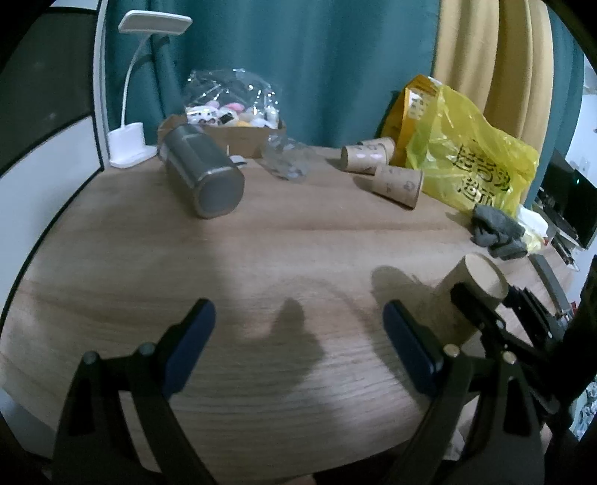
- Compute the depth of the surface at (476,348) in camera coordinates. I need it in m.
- 0.171m
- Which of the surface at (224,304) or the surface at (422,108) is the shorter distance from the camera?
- The surface at (224,304)
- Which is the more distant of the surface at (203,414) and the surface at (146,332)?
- The surface at (146,332)
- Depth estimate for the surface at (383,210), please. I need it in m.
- 0.351m
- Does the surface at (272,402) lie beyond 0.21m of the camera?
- No
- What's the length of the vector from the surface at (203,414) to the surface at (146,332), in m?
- 0.082m
